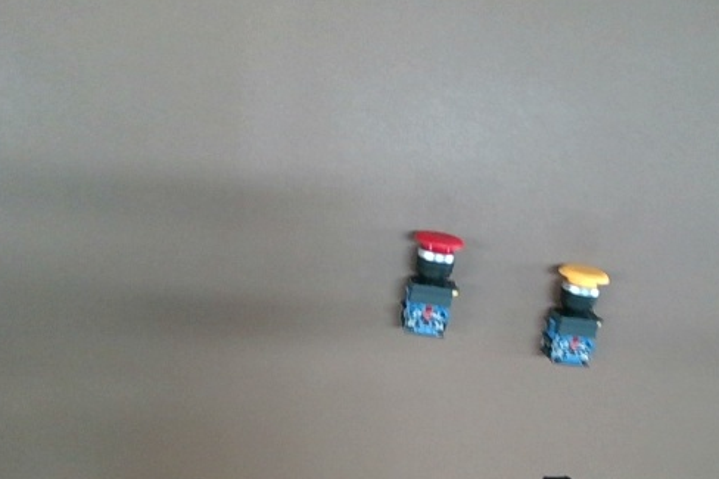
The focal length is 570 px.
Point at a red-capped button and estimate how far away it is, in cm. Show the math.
Pixel: (439, 242)
Opposite edges: (416, 239), (463, 246)
Size in pixels = √((463 − 416)² + (246 − 239)²) = 48 px
True size ≈ 3.5 cm
Depth = focal length × true size / size in pixels = 570 × 3.5 / 48 = 41.6 cm
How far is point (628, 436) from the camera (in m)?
0.505
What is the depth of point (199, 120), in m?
0.412
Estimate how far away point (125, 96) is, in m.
0.404
